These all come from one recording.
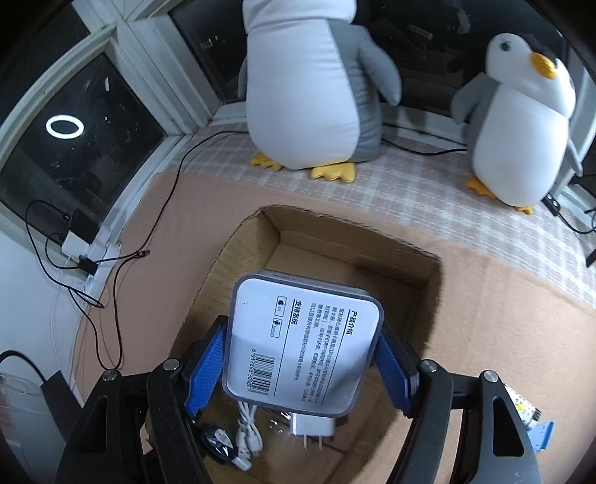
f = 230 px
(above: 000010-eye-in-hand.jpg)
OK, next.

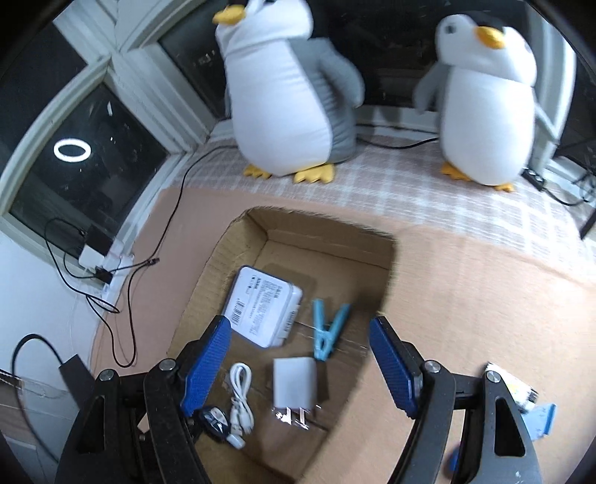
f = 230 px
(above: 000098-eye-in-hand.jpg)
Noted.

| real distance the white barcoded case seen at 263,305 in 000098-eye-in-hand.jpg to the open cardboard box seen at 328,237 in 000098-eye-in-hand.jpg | 89 mm |
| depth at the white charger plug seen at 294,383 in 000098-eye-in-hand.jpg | 177 mm |
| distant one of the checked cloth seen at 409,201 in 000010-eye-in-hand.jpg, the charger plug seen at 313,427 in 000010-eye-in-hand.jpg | The checked cloth |
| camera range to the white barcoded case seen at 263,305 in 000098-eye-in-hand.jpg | 212 mm |
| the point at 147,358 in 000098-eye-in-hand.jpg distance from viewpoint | 281 mm |
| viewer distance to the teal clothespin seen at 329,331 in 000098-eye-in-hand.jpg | 193 mm |
